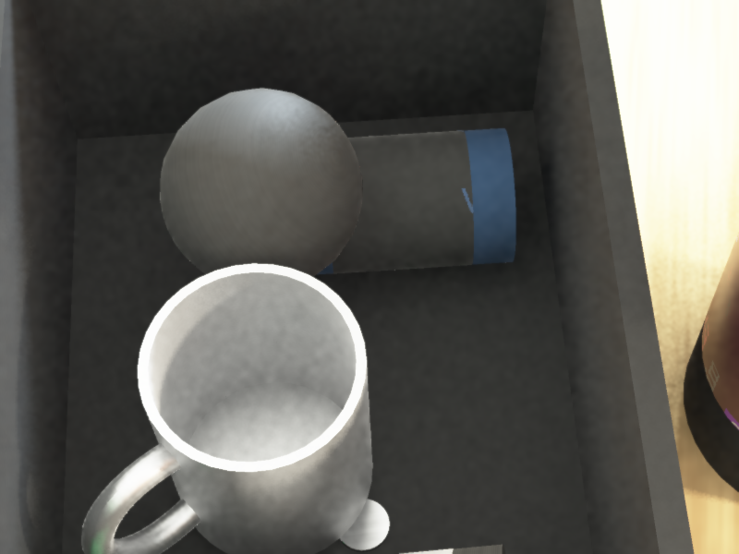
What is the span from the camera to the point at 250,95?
0.48 m

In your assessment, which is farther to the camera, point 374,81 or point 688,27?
point 688,27

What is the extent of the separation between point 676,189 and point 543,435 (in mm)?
118

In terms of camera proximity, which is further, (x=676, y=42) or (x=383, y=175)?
(x=676, y=42)

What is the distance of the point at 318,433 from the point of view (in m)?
0.53

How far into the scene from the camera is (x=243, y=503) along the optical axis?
0.46 metres

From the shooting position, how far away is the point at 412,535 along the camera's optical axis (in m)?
0.52

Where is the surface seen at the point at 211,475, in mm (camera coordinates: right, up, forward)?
(-47, -59, 445)

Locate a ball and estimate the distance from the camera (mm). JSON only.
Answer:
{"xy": [260, 184], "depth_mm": 463}

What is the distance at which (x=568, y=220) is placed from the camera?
0.52 metres

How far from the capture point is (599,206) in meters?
0.45

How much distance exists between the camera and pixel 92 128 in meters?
0.59

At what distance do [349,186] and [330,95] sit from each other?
0.366 ft

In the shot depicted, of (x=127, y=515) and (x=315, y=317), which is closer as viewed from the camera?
(x=315, y=317)

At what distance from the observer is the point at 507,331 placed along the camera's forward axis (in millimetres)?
555

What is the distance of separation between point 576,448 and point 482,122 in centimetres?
14.2

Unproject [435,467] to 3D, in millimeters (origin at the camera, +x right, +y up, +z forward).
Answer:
(23, -67, 530)

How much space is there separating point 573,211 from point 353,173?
0.08m
